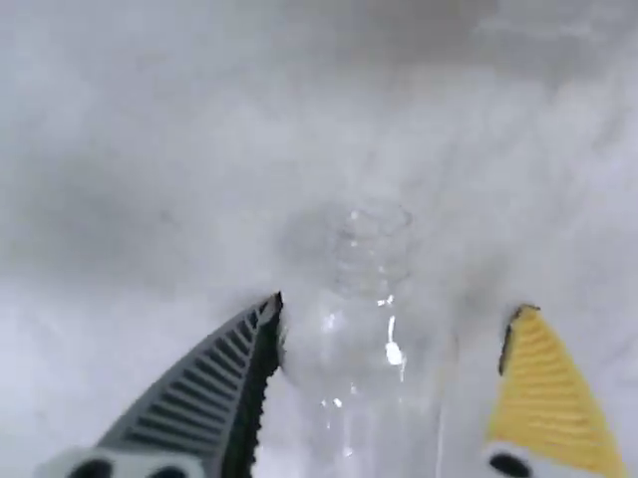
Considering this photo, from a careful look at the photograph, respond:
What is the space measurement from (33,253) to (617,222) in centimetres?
15.4

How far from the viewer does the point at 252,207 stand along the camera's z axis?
11.3 cm

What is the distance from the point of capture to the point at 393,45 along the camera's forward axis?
0.314ft

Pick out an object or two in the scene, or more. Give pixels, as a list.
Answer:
- uncapped clear plastic bottle (379, 344)

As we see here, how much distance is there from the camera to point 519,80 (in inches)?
3.94

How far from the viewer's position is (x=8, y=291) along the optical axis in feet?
0.414

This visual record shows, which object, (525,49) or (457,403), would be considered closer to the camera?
(525,49)

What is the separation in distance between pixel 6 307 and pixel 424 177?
0.400 feet

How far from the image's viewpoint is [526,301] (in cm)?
12.9

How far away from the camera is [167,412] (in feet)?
0.281

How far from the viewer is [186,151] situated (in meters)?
0.106

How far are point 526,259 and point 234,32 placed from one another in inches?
3.65

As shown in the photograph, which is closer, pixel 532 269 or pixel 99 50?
pixel 99 50

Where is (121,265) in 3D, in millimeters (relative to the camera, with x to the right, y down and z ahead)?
(-54, 7, 122)

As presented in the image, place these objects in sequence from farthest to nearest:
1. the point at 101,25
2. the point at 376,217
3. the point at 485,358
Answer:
the point at 485,358 → the point at 376,217 → the point at 101,25

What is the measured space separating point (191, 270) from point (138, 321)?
0.025m

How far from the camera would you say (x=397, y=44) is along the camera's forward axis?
9.6cm

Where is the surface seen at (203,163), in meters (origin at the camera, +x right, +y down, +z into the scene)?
(-0.028, -0.018, 0.108)
